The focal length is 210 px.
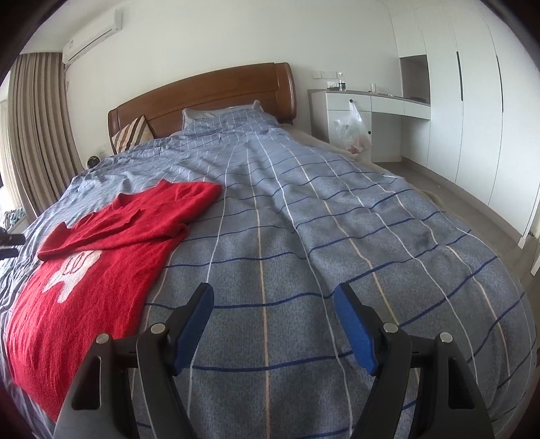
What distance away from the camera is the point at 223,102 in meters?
1.462

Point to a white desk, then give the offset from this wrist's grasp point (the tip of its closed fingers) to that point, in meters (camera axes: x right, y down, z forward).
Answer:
(365, 101), offset (0.733, -1.081, 1.165)

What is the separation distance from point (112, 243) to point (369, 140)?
5.707 feet

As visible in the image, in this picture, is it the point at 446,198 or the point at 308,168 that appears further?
the point at 446,198

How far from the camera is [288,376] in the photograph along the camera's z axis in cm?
10.2

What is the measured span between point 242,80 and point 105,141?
155.9cm

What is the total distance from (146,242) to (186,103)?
173.5cm

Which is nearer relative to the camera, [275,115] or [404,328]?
[404,328]

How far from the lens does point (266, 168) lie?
0.401 m

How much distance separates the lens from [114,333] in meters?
0.116

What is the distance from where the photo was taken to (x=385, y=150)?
1984 mm

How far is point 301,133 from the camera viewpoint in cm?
117.4

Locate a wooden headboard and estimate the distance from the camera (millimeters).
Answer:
(209,94), 1416 millimeters

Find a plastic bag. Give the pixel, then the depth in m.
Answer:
[351, 132], 1.386 m

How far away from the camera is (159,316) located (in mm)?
138

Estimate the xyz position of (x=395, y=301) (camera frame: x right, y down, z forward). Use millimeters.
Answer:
(85, 48, 121)

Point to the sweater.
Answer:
(84, 276)

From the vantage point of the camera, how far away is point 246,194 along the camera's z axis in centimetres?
32.9

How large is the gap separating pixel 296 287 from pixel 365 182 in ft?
0.697

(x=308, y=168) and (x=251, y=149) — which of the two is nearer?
(x=308, y=168)

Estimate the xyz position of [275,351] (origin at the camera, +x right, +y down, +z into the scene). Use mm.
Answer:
(2, 76, 117)
